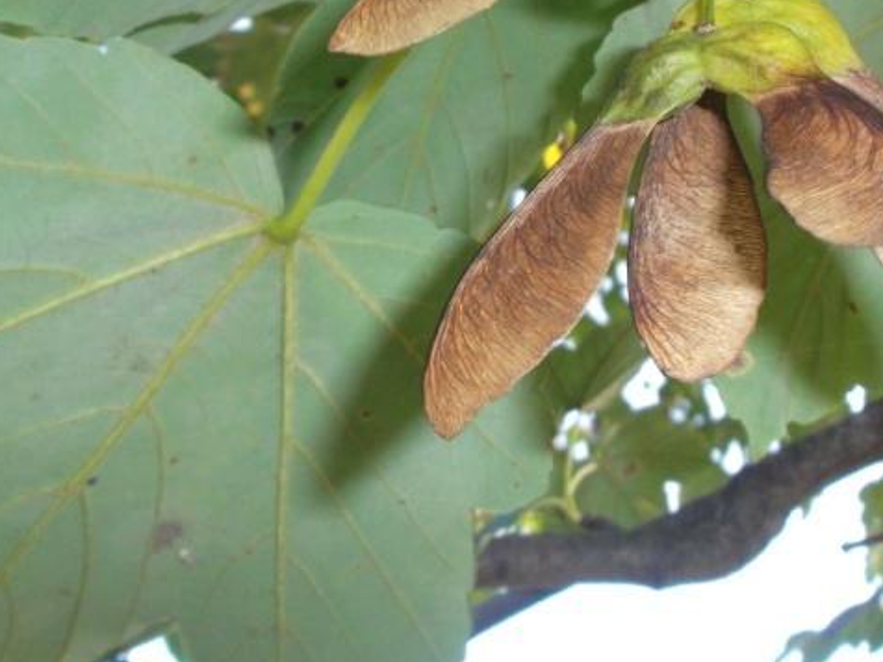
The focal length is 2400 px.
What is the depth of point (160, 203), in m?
0.294
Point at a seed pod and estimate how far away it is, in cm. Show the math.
Location: (531, 279)
Opposite edges: (435, 427), (646, 119)
Size in pixels = √((646 - 435)² + (427 - 119)²) = 373 px
Actual size ≈ 3.4 cm
Distance from the camera = focal length · actual size / size in pixels = 2400 · 3.4 / 373 = 21.9 cm
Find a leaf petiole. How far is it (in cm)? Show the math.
Location: (334, 151)
Opposite edges: (277, 241), (396, 52)
Size in pixels = √((396 - 277)² + (241 - 52)²) = 223 px
Actual size ≈ 2.7 cm
Distance from the camera = focal length · actual size / size in pixels = 2400 · 2.7 / 223 = 29.1 cm
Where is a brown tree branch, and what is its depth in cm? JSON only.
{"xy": [755, 488], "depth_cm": 41.2}
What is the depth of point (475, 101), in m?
0.321
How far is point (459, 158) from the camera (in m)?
0.322
